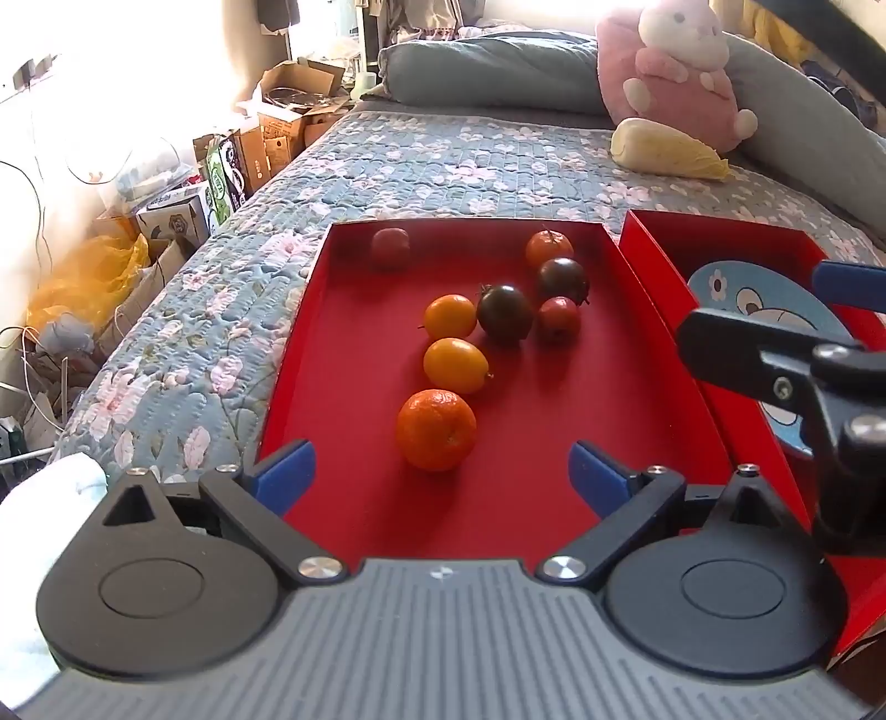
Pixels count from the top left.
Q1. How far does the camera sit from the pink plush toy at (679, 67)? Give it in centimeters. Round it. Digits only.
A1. 53

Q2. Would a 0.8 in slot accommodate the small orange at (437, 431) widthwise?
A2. no

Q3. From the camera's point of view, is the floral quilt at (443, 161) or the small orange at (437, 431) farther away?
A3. floral quilt

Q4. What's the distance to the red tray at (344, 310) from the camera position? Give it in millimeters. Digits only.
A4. 301

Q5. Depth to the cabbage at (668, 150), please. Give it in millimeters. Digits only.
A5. 494

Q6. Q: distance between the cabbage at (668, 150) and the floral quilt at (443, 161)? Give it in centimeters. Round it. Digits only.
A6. 33

